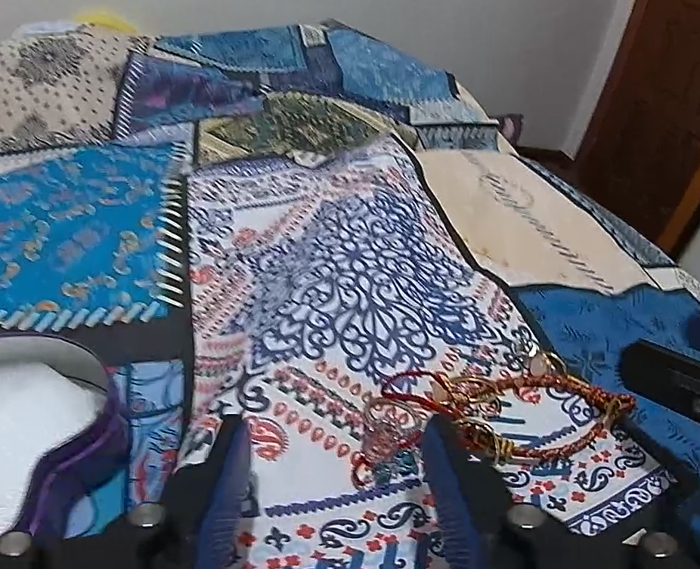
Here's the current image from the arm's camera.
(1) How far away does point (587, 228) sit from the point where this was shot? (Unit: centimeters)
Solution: 34.6 centimeters
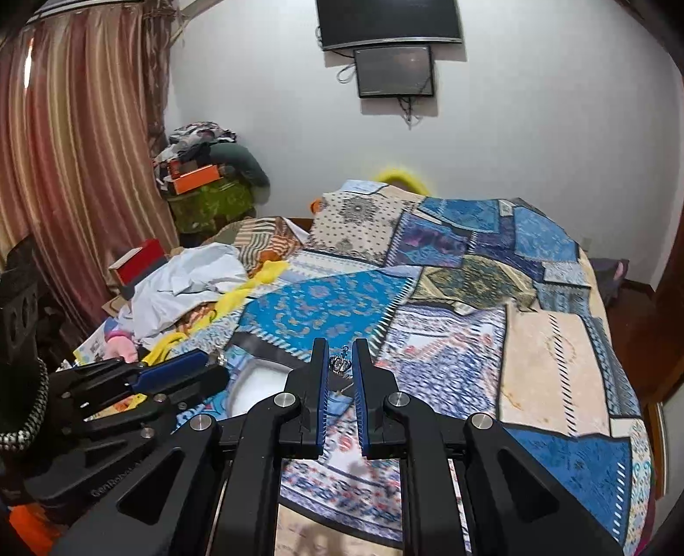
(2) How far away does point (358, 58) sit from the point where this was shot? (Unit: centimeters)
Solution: 104.6 centimeters
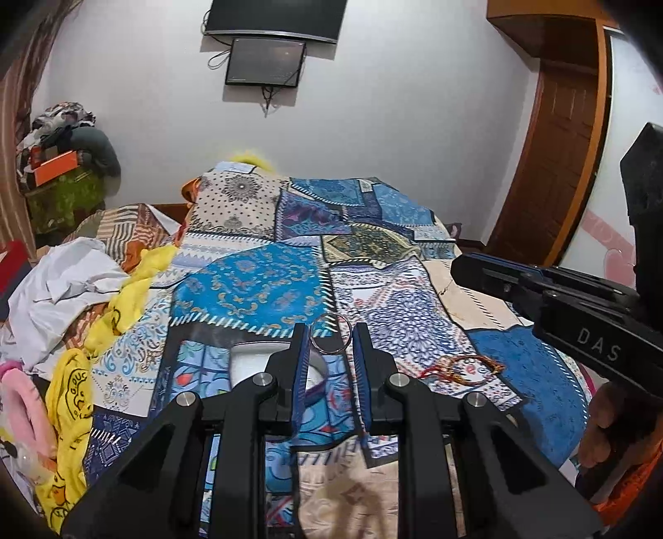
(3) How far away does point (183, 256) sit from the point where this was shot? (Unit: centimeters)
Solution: 49.8 centimeters
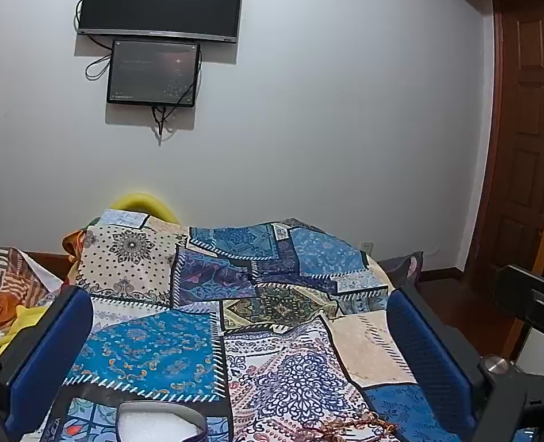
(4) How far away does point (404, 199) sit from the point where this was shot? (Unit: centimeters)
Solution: 202.3 centimeters
